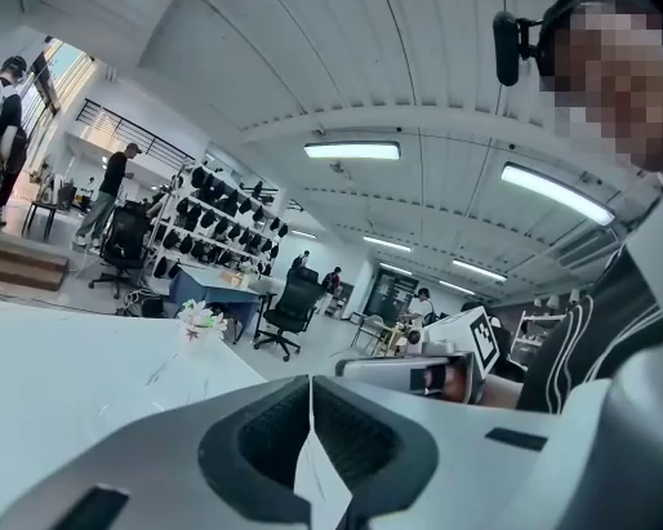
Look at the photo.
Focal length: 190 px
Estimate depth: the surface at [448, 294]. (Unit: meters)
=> 4.586 meters
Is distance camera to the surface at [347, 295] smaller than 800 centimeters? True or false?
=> true
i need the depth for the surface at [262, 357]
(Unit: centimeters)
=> 203.6 centimeters
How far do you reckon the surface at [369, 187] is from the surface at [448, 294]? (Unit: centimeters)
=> 331.9 centimeters
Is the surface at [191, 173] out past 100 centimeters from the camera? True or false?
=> true
